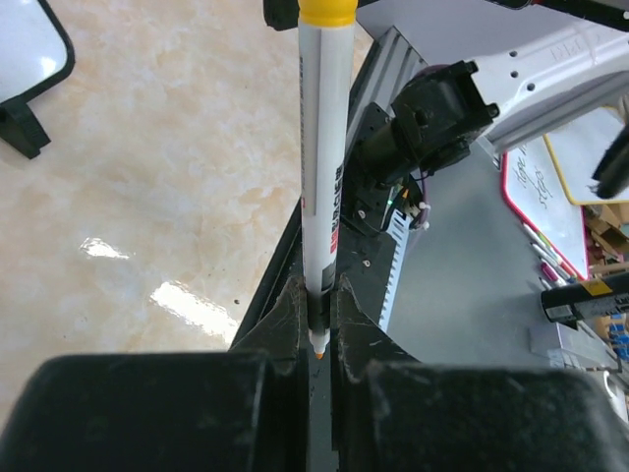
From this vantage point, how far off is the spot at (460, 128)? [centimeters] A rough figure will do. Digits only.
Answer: 35
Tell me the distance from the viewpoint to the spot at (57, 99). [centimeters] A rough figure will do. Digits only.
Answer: 28
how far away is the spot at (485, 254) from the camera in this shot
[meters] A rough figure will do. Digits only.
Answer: 0.58
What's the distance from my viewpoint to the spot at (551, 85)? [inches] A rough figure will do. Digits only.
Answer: 14
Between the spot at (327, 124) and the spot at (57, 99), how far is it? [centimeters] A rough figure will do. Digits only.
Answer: 28
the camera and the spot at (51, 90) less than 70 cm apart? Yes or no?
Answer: yes
